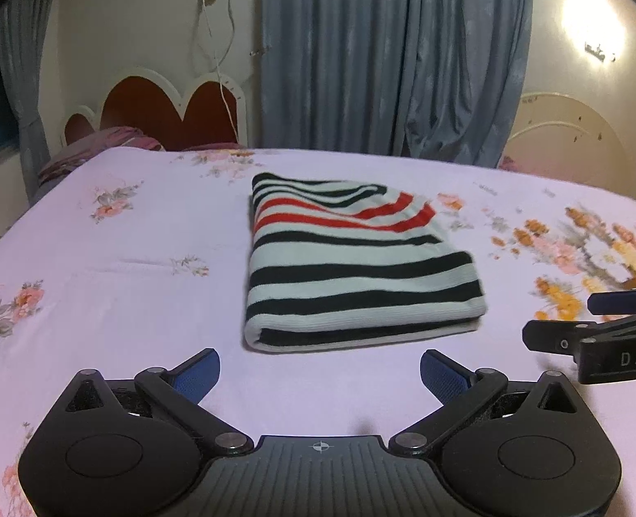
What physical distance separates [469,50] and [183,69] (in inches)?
60.99

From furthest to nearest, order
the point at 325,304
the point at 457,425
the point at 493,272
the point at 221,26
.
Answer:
the point at 221,26, the point at 493,272, the point at 325,304, the point at 457,425

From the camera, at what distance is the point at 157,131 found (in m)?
1.540

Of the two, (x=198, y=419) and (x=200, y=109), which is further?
(x=200, y=109)

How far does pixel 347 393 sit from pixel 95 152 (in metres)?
1.434

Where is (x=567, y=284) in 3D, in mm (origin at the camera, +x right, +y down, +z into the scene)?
(356, 31, 333)

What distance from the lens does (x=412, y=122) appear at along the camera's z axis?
59.69 inches

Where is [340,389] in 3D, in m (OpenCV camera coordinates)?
(0.018, 0.102, 0.228)

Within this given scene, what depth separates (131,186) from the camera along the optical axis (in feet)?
1.695

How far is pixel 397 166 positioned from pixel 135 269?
549mm

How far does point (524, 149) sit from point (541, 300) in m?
1.814

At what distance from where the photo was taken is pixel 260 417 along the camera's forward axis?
207mm

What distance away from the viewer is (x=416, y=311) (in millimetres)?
254

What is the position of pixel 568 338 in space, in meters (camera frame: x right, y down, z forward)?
(0.193, 0.057, 0.173)

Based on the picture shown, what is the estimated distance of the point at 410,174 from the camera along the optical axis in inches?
24.19

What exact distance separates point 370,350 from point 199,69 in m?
1.772

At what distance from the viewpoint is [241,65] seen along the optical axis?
1.416 meters

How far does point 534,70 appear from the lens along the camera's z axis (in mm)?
1280

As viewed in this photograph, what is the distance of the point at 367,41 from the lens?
51.71 inches

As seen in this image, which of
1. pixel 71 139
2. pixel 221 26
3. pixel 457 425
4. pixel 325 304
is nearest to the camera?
pixel 457 425

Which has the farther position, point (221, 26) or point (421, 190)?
point (221, 26)

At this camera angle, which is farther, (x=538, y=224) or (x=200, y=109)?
(x=200, y=109)

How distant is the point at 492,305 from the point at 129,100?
2.013 metres
